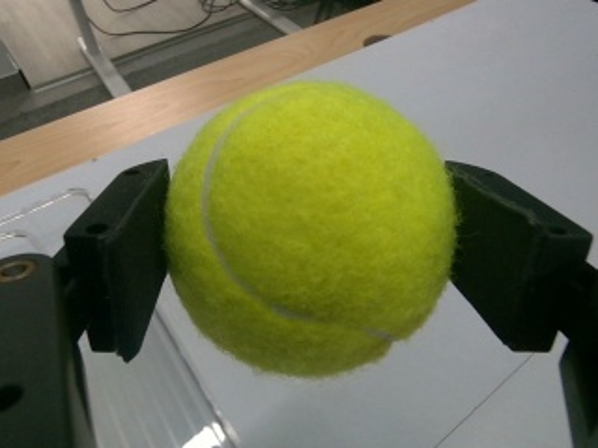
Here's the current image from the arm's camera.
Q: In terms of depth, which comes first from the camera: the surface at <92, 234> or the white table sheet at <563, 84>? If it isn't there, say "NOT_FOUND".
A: the surface at <92, 234>
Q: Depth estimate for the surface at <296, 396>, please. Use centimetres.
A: 21.2 cm
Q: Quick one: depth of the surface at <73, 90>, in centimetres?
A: 149.5 cm
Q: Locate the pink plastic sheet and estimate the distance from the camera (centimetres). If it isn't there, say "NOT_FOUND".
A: NOT_FOUND
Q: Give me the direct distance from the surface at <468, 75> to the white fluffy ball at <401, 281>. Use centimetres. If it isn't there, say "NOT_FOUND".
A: NOT_FOUND
